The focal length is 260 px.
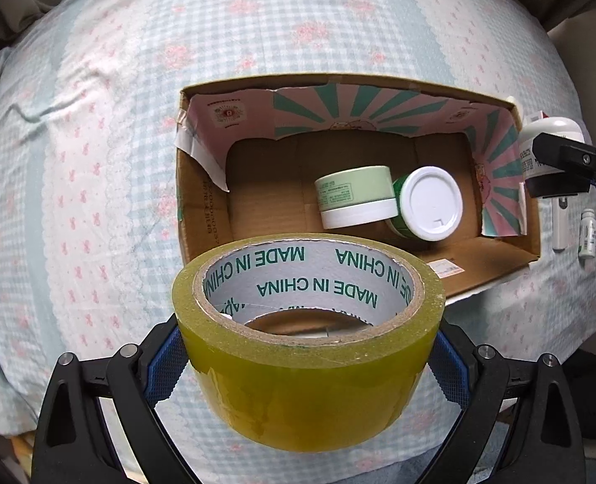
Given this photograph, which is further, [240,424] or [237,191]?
[237,191]

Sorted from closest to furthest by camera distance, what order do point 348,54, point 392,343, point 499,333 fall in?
point 392,343
point 348,54
point 499,333

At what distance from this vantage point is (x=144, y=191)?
230 millimetres

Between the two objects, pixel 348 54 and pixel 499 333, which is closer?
pixel 348 54

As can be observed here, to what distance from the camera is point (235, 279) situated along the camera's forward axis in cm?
13.0

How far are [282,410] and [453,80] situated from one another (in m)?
0.415

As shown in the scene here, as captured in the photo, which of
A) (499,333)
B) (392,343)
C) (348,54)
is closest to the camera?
(392,343)

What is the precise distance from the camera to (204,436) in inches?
9.51

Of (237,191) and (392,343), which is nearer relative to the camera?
(392,343)

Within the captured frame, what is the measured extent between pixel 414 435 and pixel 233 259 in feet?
1.140

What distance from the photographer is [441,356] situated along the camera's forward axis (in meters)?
0.077

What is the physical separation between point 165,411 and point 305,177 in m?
0.326

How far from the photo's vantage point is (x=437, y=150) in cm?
24.3

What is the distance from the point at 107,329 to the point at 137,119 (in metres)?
0.237

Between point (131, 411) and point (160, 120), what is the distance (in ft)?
0.899

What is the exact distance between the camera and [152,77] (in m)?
0.214

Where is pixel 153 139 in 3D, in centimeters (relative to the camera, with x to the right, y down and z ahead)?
(-15.6, -11.0, 22.7)

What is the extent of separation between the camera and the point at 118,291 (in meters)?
0.224

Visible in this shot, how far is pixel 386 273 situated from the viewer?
0.121 m

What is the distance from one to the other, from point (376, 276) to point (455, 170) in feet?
0.699

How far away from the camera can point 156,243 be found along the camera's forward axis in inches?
9.30

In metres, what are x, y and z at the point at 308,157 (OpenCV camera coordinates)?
(0.009, -0.082, 0.237)

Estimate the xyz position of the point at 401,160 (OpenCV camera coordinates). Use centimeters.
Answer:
(10.6, -8.4, 23.8)
